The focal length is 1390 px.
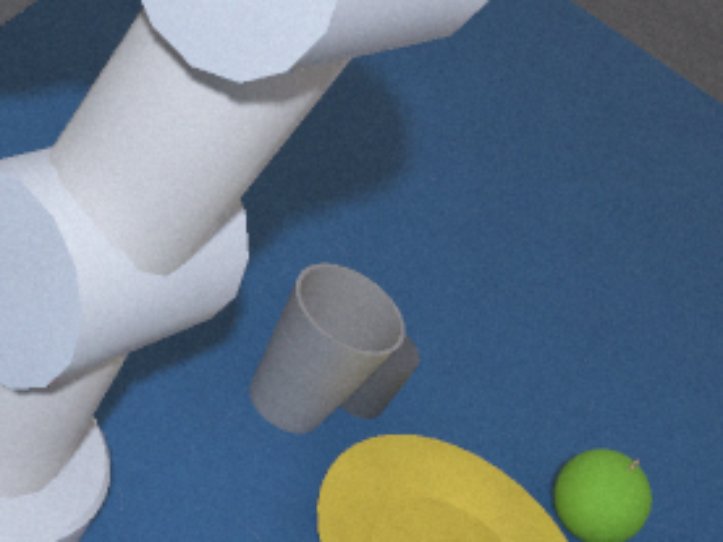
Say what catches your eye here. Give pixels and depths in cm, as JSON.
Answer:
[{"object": "cup", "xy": [318, 362], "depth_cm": 85.1}]

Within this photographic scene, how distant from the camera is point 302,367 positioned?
2.818 ft

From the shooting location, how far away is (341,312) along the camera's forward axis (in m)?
0.911

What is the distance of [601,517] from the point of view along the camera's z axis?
0.928 m

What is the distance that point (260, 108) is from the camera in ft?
1.796
